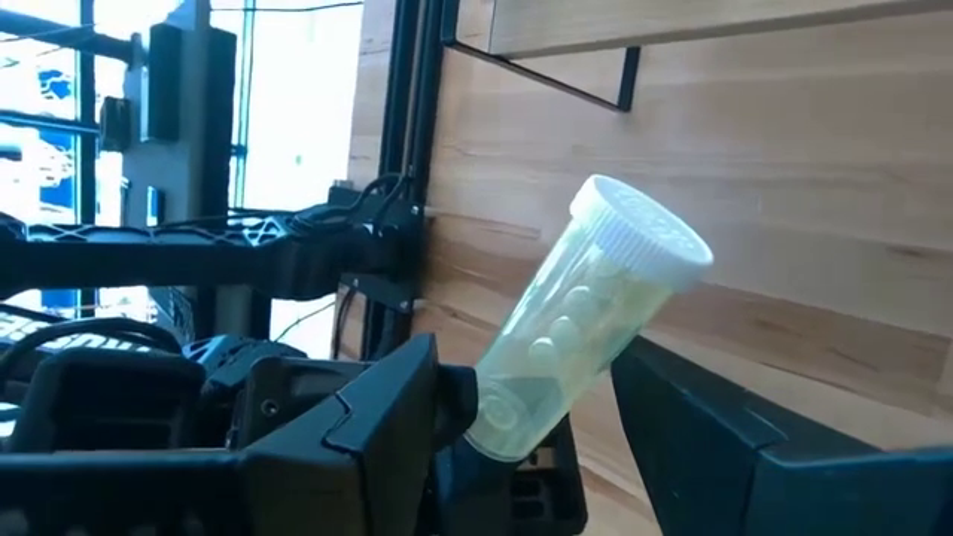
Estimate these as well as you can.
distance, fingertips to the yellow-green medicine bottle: 33 millimeters
